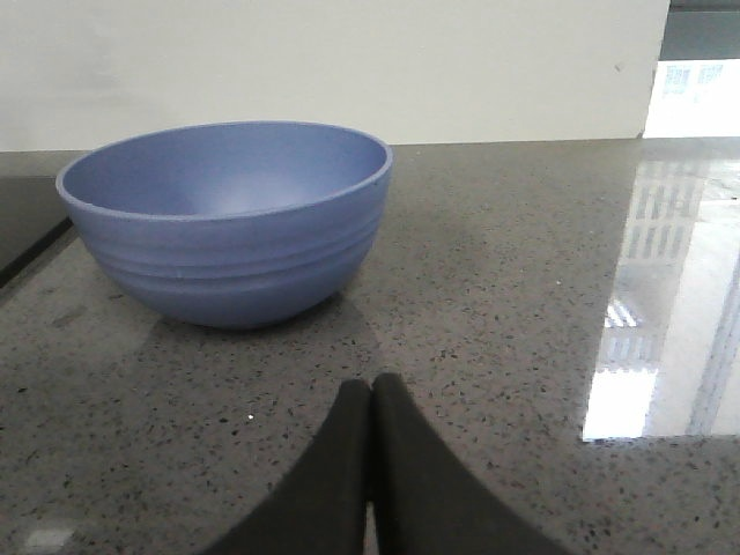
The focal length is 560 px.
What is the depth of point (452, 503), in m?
0.071
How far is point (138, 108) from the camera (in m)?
0.543
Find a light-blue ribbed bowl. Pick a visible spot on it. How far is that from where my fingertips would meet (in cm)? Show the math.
Where the fingertips would meet: pixel (377, 419), depth ≈ 11.7 cm
Light-blue ribbed bowl: pixel (226, 221), depth ≈ 20.1 cm
Forward = object depth - fingertip depth = 20.1 - 11.7 = 8.4 cm
Right of the fingertips ≈ -5.3 cm
Down from the fingertips ≈ -4.7 cm
Total distance = sqrt(forward^2 + right^2 + down^2) = sqrt(8.4^2 + (-5.3)^2 + (-4.7)^2) = 11.0 cm
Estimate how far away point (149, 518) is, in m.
0.178
